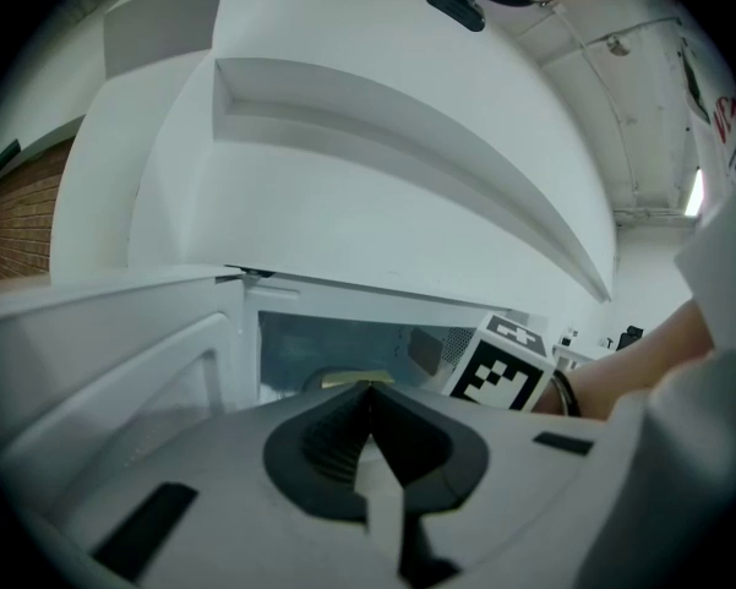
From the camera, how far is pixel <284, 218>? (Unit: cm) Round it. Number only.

42

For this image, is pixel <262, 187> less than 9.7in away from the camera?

nope

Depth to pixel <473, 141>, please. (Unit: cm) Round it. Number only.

40

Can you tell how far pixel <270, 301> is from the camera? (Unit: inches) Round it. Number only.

5

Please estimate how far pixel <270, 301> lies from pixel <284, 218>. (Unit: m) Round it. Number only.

0.37

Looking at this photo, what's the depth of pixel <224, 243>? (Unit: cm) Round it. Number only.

39

